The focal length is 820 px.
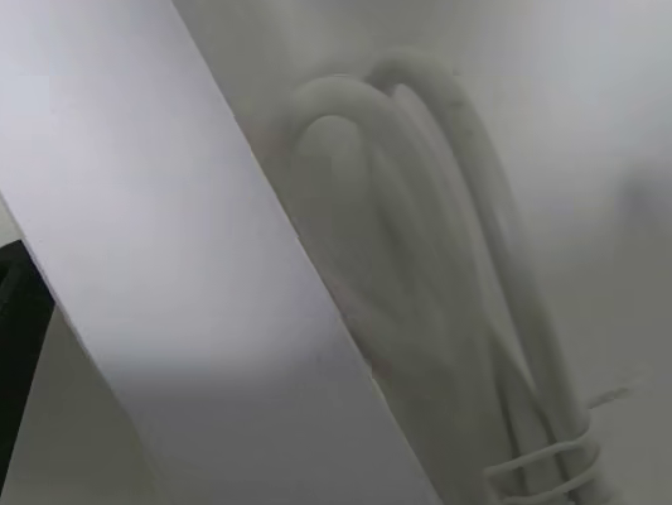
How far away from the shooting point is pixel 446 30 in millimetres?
174

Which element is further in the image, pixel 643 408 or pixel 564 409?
pixel 643 408

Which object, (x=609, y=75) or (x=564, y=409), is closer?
(x=564, y=409)

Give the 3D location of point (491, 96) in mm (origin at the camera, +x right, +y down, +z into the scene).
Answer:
(32, -33, 176)

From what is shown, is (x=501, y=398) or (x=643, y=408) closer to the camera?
(x=501, y=398)

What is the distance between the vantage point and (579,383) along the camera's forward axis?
17.6cm

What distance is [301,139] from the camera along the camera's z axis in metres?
0.160

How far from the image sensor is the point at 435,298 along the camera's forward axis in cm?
15.1

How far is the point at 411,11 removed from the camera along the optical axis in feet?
0.565

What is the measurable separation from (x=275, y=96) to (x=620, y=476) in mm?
108

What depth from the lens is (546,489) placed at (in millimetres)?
142

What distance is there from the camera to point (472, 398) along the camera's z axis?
14.8 cm

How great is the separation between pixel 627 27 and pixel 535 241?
0.175ft

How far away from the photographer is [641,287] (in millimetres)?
182

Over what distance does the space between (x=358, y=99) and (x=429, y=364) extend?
5.2 cm

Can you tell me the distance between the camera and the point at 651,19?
18.8cm

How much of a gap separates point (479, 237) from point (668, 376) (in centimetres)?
6.5

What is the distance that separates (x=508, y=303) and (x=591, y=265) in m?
0.041

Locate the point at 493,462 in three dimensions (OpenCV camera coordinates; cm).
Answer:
(2.8, 3.7, 14.5)

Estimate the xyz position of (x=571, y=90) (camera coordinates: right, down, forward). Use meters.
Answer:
(0.051, -0.035, 0.181)

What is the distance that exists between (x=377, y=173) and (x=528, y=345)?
0.041 m
